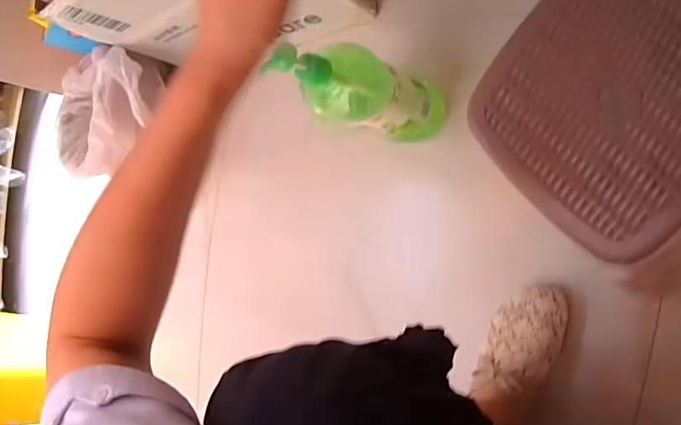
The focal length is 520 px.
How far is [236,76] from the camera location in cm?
29.1

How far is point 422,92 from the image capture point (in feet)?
2.140

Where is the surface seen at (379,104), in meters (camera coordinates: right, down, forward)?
(0.048, -0.132, 0.624)

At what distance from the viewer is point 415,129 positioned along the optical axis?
2.226ft

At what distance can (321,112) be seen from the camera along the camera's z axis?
2.051 ft

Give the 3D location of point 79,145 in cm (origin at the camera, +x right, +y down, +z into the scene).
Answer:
(-53.9, -11.7, 95.7)

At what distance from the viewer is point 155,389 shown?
272 millimetres

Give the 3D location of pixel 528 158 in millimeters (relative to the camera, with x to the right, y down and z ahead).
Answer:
(150, -41, 393)

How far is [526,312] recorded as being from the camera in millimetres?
578

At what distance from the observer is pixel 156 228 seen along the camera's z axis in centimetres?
30.7

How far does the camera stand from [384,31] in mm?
800

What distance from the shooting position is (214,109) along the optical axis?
299 millimetres
